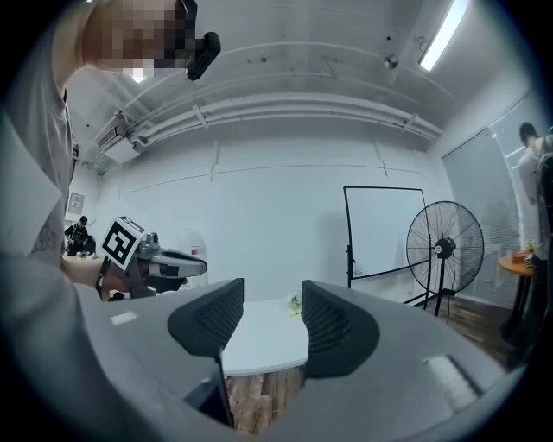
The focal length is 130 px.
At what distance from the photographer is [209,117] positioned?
4.344ft

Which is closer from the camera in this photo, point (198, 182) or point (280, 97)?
point (280, 97)

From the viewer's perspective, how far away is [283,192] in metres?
1.536

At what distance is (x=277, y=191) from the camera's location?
1545mm

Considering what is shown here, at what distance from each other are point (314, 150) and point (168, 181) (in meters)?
2.288

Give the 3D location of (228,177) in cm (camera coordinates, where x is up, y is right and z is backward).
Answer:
(54.1, -61.5, -163.7)

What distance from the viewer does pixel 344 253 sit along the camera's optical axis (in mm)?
1355

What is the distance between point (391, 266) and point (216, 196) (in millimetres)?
2157

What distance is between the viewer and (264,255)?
1434 millimetres

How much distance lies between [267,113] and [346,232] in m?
1.717

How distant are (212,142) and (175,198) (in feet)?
3.420

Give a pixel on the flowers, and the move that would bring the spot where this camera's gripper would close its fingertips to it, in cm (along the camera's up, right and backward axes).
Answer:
[297,305], offset (-50.6, 15.3, -63.4)

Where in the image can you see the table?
(258, 341)

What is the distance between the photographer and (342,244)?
137.4cm

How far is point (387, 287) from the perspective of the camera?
119.7cm

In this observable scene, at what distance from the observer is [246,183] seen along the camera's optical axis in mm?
1597

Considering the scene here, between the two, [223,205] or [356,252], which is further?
[223,205]

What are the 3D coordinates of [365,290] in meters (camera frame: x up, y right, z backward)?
(-0.849, 1.064, -1.231)
